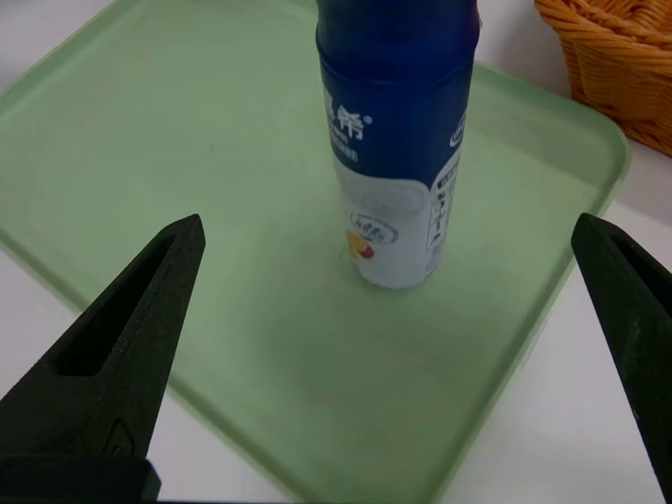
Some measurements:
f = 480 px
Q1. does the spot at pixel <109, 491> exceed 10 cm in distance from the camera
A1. no

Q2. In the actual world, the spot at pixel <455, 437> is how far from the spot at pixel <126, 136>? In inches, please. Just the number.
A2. 10.9

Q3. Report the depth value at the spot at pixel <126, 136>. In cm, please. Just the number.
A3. 32.7

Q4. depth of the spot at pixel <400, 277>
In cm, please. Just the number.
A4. 23.9

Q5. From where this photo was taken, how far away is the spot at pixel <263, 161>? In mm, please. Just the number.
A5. 304

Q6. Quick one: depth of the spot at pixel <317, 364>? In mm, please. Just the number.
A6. 243

